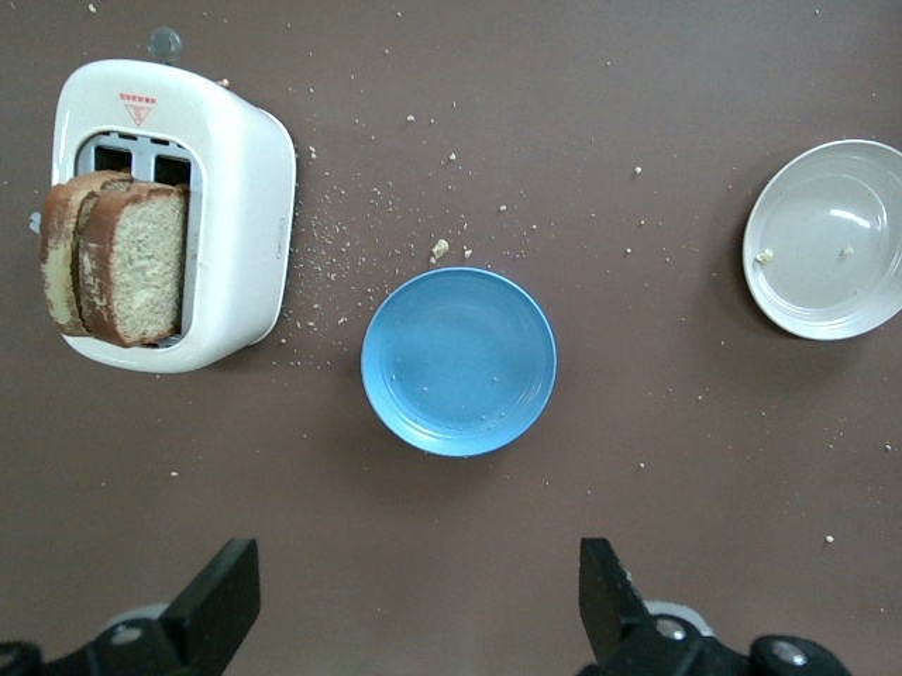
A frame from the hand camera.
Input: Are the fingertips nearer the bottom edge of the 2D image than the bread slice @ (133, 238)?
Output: Yes.
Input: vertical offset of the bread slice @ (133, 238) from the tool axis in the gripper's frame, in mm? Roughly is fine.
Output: 113 up
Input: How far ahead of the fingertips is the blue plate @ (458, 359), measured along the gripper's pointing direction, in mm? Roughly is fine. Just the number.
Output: 412
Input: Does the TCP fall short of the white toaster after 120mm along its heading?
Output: Yes.
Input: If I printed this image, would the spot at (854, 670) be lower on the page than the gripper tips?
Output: Yes.
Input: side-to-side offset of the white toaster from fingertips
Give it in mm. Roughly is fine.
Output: 200 left
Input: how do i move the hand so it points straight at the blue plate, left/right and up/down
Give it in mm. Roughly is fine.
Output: 13 right and 9 up
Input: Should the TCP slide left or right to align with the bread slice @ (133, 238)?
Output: left
